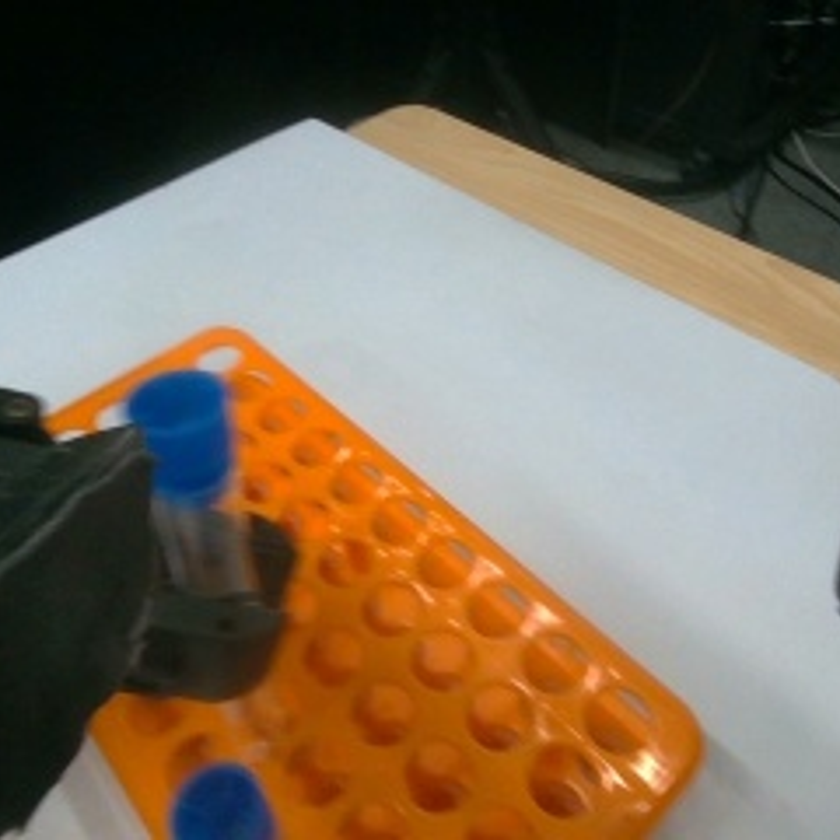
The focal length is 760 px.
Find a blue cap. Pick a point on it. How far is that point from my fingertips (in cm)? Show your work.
Where the fingertips would meet: at (478, 463), depth ≈ 11.2 cm
Blue cap: at (211, 799), depth ≈ 13.1 cm
Ahead = object depth − fingertip depth = 13.1 − 11.2 = 1.9 cm
Right of the fingertips ≈ -4.5 cm
Down from the fingertips ≈ 6.0 cm
Total distance = √(ahead² + right² + down²) = √(1.9² + (-4.5)² + 6.0²) = 7.7 cm
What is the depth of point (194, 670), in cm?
14.1
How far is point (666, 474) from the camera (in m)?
0.318
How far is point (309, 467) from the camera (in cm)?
26.8
